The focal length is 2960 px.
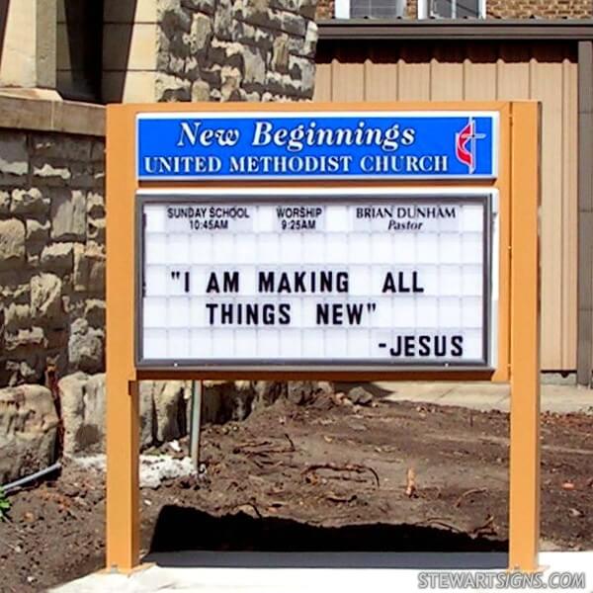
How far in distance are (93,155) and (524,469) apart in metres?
5.54

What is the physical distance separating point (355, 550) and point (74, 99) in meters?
4.73

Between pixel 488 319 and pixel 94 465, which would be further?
pixel 94 465

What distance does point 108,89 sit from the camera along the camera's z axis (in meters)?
19.8

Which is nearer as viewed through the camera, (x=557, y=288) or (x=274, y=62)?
(x=274, y=62)

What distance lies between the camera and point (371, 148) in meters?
13.7

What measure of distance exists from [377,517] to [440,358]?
3444 millimetres

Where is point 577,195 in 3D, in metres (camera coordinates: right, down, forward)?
(2.80, -1.01, 29.49)

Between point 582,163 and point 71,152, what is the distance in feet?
40.1

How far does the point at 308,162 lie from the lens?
13775 millimetres

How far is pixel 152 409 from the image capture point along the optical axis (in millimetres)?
19165

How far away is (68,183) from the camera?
58.6 feet

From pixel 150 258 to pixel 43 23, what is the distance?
4081mm

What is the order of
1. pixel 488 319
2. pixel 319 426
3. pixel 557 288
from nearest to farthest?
1. pixel 488 319
2. pixel 319 426
3. pixel 557 288

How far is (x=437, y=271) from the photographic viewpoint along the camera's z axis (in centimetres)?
1378

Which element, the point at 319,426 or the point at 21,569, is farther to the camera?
the point at 319,426

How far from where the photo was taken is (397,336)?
45.2ft

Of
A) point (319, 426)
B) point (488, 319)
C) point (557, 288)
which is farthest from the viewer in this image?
point (557, 288)

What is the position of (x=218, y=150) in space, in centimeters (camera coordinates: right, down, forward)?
(-36, -68, 1383)

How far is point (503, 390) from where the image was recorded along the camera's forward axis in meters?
28.5

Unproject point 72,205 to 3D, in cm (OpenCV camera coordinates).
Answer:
(-136, -55, 1794)

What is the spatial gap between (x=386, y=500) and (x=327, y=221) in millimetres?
4210

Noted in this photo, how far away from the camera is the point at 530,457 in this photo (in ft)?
45.0
